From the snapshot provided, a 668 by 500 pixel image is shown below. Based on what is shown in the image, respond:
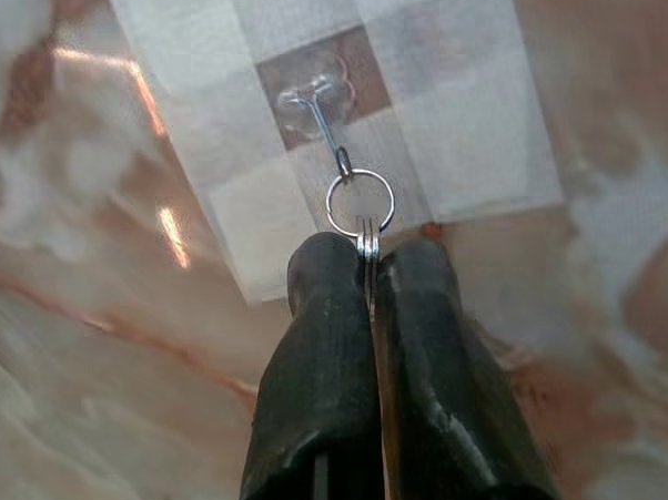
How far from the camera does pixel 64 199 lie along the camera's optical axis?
0.539 feet

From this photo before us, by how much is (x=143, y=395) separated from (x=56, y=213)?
8.5cm

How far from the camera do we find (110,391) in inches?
7.91

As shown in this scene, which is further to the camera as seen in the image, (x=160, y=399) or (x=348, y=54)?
(x=160, y=399)

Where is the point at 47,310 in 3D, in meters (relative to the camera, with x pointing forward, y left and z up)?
(0.189, 0.120, -0.026)

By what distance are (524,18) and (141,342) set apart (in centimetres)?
17.3

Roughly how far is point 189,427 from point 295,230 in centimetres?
11.2

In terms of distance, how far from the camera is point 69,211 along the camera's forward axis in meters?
0.166

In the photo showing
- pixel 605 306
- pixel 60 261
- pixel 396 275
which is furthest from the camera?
pixel 60 261

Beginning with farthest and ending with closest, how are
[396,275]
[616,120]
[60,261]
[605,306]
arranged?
[60,261] > [605,306] > [616,120] > [396,275]

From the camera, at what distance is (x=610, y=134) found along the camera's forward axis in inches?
4.60

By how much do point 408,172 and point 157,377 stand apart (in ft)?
0.447

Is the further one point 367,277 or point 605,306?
point 605,306

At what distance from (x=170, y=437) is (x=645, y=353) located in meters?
0.191

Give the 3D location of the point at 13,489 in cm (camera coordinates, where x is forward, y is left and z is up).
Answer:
(25.1, 17.7, -13.3)

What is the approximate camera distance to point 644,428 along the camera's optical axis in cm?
15.4

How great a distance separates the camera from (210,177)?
147 mm

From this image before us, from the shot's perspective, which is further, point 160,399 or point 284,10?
point 160,399

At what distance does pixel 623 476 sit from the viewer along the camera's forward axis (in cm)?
16.5

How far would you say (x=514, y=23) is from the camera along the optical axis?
11.1 centimetres

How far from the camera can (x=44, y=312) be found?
0.190 metres

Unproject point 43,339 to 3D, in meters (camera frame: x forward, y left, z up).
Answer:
(0.197, 0.127, -0.039)

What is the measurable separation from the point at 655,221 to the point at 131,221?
16.5 cm
